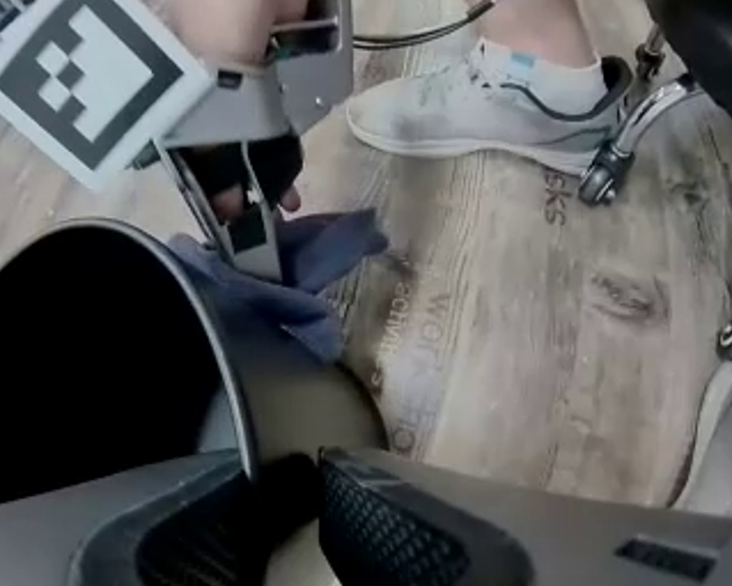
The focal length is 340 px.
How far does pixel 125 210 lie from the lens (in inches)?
18.47

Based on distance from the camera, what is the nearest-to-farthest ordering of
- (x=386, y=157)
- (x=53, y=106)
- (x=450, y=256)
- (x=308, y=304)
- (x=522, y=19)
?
(x=53, y=106)
(x=308, y=304)
(x=522, y=19)
(x=450, y=256)
(x=386, y=157)

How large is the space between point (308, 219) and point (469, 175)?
0.230 metres

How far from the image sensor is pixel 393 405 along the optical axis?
0.312 meters

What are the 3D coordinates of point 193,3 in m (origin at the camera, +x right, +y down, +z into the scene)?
(-0.067, -0.123, 0.107)

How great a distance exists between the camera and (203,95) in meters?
0.108

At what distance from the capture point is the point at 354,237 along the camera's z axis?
0.230 metres

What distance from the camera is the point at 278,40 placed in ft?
0.466

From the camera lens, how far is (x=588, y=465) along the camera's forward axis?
269 mm

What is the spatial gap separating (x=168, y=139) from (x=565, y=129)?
347 millimetres

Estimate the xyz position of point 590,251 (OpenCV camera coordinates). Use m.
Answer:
(0.227, -0.039, 0.331)

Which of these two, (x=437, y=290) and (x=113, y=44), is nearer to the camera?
(x=113, y=44)

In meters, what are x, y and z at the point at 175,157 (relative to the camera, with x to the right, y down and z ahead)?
(-0.078, -0.057, 0.123)

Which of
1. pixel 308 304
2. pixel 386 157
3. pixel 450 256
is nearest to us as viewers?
pixel 308 304

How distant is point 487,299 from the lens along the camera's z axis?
33.2 centimetres

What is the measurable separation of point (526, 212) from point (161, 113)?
1.154ft

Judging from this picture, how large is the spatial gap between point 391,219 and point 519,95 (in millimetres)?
177

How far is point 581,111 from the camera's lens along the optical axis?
0.289m

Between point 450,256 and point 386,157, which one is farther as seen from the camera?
point 386,157

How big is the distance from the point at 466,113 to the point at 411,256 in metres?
0.160

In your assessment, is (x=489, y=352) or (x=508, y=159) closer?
(x=489, y=352)

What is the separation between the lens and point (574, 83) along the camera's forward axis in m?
0.273

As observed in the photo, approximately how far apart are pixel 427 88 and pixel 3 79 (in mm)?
377
